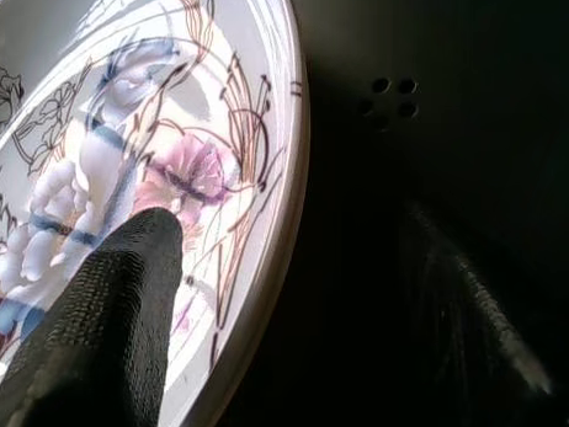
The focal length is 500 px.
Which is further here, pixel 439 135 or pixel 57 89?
pixel 57 89

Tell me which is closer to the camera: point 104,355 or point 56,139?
point 104,355

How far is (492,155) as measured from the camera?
0.363 feet

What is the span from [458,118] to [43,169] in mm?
147

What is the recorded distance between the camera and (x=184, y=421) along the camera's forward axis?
82mm

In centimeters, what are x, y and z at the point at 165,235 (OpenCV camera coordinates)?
(-2.3, 0.4, 9.6)

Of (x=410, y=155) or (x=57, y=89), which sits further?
(x=57, y=89)

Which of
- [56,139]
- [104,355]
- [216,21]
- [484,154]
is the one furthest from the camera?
[56,139]

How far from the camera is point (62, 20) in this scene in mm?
190

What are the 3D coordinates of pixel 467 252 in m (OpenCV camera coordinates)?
(0.028, 0.006, 0.082)

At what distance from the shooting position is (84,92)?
0.18 m

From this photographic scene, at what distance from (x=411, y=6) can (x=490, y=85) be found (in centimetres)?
3.8

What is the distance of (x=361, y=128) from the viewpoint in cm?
13.0

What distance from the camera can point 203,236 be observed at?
0.13m

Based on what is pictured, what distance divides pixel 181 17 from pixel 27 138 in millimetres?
88

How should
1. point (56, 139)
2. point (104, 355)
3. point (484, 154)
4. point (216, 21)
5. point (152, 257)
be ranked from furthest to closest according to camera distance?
point (56, 139) → point (216, 21) → point (484, 154) → point (152, 257) → point (104, 355)

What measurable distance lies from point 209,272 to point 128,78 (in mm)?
87

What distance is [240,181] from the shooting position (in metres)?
0.13

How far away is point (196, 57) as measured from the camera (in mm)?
154

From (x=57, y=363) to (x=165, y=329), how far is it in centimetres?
3.1

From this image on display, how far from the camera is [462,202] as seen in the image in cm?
10.8

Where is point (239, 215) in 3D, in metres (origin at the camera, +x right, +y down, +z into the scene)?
(-0.011, 0.001, 0.124)

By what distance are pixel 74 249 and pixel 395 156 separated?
105 mm
